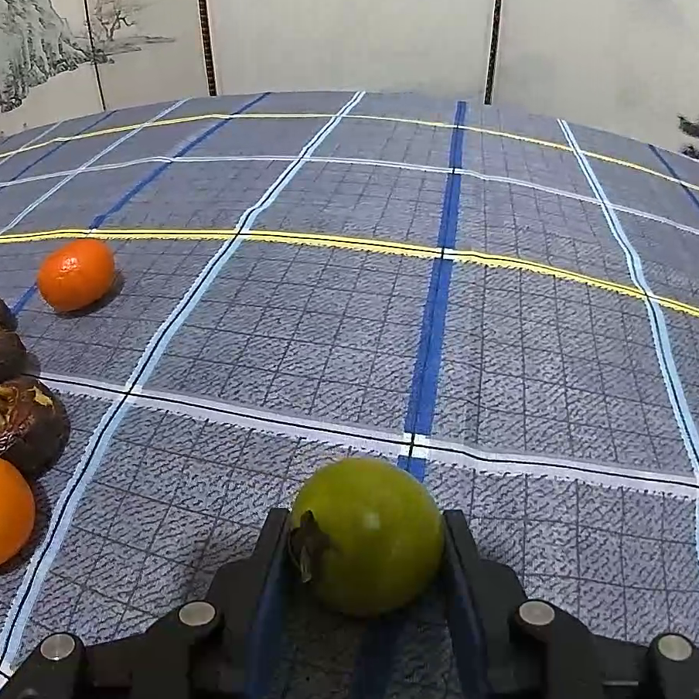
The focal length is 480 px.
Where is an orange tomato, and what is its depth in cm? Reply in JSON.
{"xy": [78, 274], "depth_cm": 17.4}
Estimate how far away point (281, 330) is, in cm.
18.0
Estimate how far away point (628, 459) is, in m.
0.142
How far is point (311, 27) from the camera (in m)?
0.602
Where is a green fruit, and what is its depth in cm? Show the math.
Pixel: (366, 525)
Opposite edges: (290, 537), (442, 537)
Size in pixels = 442 - 290 = 152 px
Actual size ~ 3.3 cm
Distance from the camera = focal length * actual size / size in pixels = 480 * 3.3 / 152 = 10.4 cm
